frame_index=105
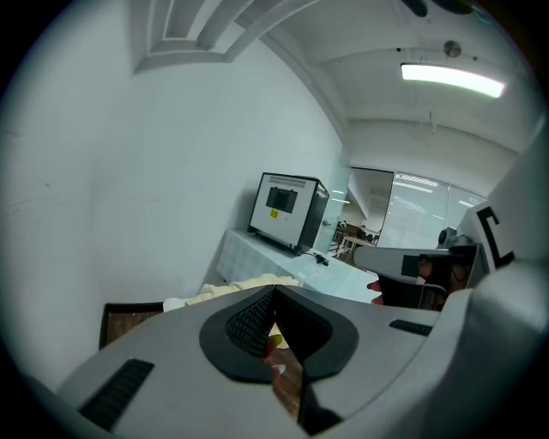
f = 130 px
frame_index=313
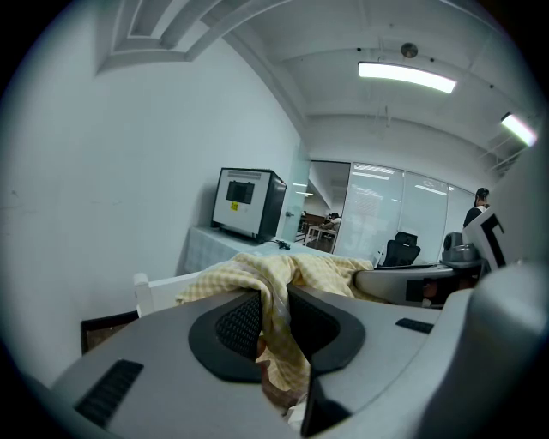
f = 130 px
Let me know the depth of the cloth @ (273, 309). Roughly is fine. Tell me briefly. Somewhere near 0.09 meters.
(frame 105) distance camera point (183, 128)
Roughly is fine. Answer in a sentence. I'd say 0.58 meters.
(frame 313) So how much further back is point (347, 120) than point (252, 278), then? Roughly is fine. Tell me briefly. 2.12 meters behind.
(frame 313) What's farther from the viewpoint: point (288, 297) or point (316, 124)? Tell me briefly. Point (316, 124).
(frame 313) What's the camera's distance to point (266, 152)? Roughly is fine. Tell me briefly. Maybe 1.49 meters.
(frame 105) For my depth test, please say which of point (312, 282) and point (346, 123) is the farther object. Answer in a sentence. It's point (346, 123).
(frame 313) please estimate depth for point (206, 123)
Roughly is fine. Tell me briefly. Somewhere near 0.80 meters.
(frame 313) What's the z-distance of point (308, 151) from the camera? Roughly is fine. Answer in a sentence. That's 2.67 meters.
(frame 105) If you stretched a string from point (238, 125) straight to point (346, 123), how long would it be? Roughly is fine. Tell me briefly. About 2.78 meters apart.
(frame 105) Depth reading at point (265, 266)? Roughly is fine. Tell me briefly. 0.67 meters, roughly.
